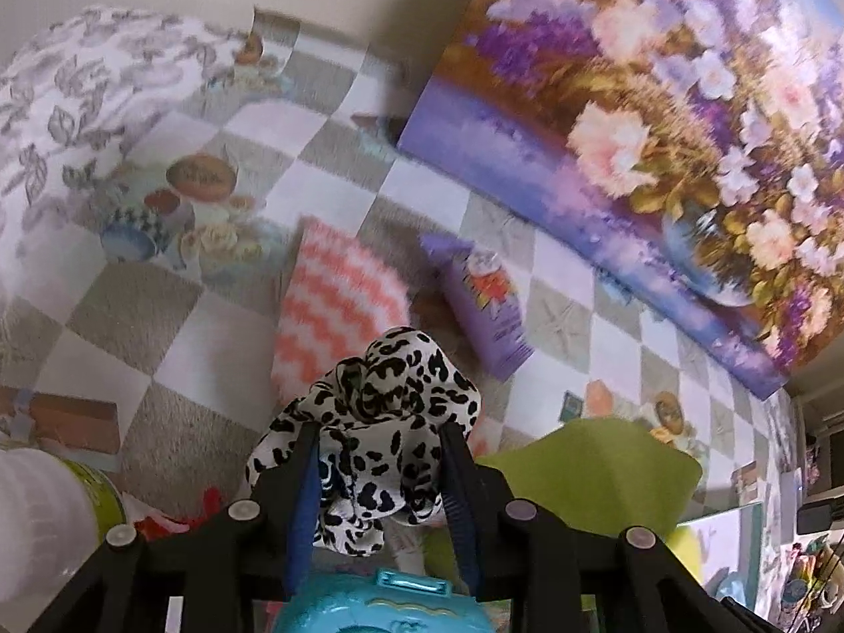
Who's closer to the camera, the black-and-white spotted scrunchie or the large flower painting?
black-and-white spotted scrunchie

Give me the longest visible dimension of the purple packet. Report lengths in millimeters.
96

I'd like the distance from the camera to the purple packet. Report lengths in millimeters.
234

